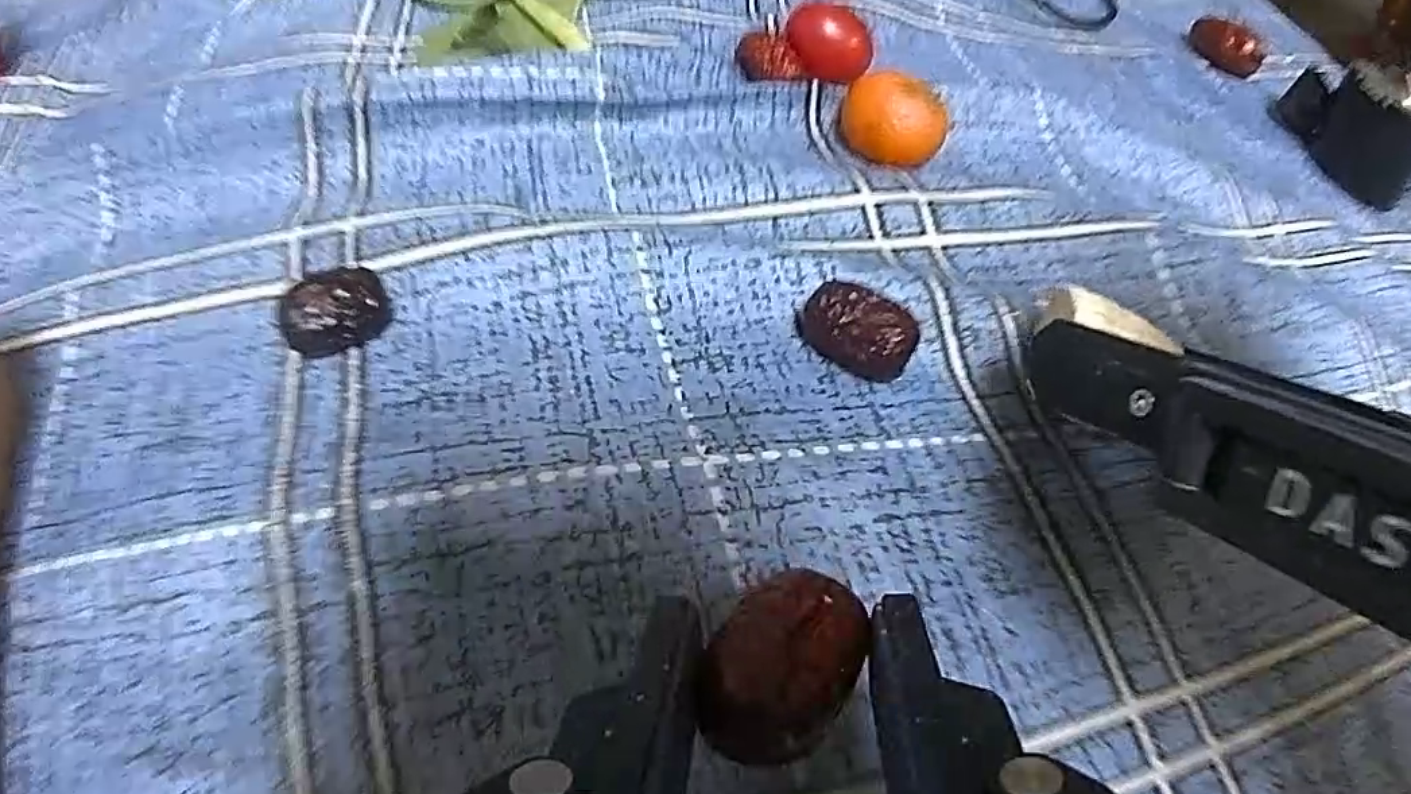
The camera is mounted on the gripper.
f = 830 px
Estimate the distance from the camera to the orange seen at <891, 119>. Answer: Approx. 23.6 centimetres.
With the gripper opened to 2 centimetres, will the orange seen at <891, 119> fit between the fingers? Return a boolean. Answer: False
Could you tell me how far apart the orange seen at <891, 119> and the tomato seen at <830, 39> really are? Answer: Approx. 4.7 centimetres.
